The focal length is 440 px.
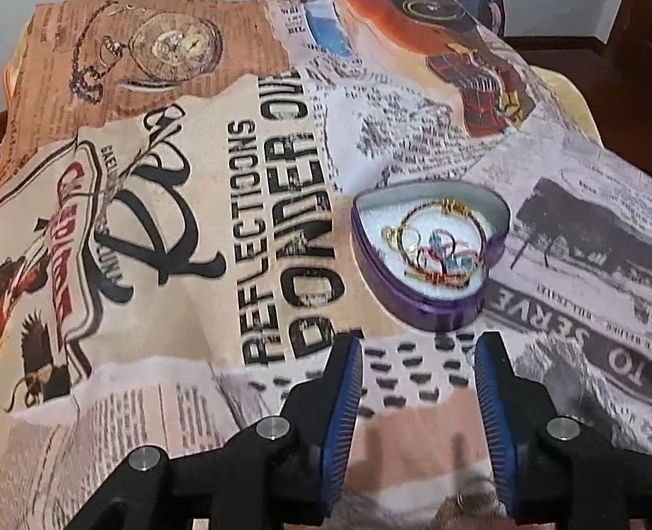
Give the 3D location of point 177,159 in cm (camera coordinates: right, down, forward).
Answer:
(-11.9, -7.9, 32.3)

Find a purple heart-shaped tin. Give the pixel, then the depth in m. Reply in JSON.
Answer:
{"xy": [419, 310], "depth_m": 0.236}

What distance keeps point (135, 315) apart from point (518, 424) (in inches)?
8.86

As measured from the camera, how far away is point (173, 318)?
0.243 metres

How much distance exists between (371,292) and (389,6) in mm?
565

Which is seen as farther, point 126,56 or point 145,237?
point 126,56

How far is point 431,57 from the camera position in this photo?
549mm

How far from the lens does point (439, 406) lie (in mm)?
213

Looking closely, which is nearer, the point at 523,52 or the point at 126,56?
the point at 126,56

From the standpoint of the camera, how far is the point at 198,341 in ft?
0.771

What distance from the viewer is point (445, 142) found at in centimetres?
36.8

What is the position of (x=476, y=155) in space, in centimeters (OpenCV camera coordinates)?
(12.5, -9.3, 34.4)

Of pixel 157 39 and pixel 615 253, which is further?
pixel 157 39

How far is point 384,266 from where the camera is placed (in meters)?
0.243

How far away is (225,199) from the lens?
12.19 inches

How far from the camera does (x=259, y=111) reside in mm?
353

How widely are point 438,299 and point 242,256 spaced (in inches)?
5.12

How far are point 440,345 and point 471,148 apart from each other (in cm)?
20.1
